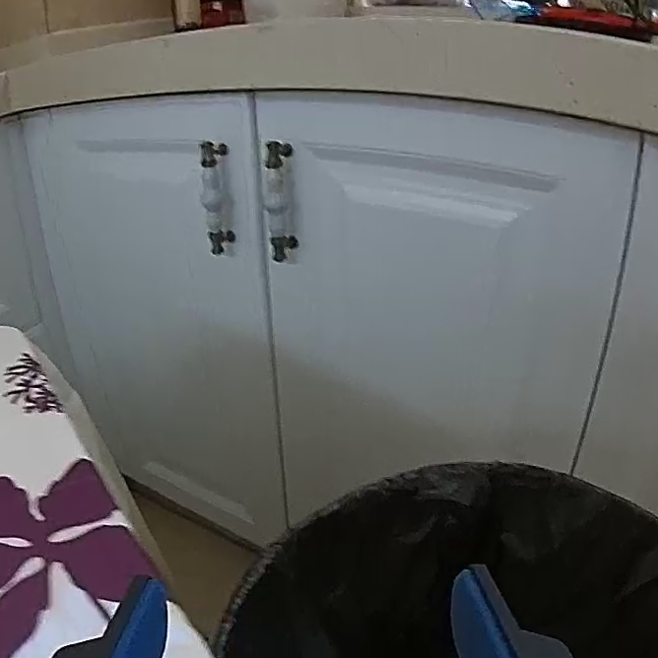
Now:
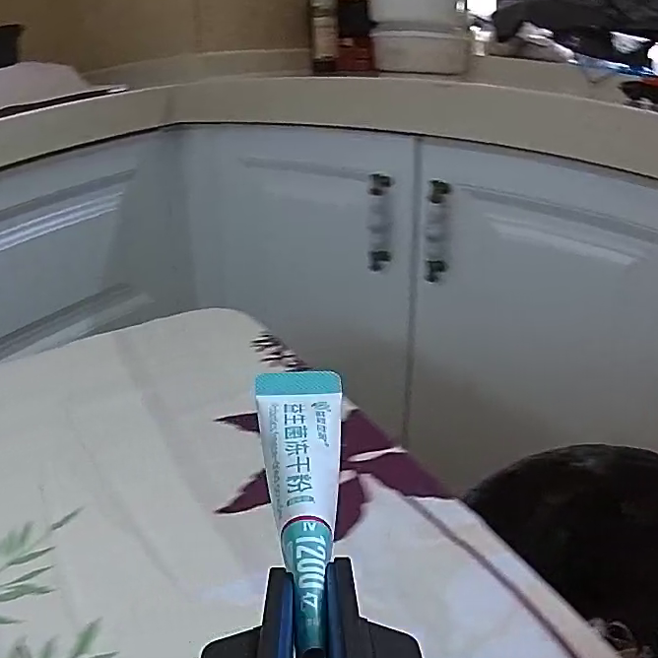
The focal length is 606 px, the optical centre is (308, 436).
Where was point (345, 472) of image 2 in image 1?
[32, 561]
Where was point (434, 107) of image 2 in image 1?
[263, 55]
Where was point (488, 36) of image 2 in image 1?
out of view
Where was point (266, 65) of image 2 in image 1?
[125, 39]
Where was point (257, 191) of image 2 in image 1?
[97, 177]
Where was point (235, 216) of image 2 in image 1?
[80, 207]
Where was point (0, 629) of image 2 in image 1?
out of view
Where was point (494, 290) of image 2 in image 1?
[354, 265]
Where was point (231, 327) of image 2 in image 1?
out of view
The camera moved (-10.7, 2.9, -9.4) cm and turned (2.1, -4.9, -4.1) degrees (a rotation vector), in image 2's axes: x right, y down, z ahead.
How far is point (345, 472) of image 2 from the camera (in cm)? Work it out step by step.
Match in image 1: (32, 561)
Lens distortion: too large to triangulate
Depth ≈ 30.9 cm
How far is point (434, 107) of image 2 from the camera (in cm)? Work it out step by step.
Match in image 1: (263, 55)
Lens distortion: too large to triangulate
Depth ≈ 54.6 cm
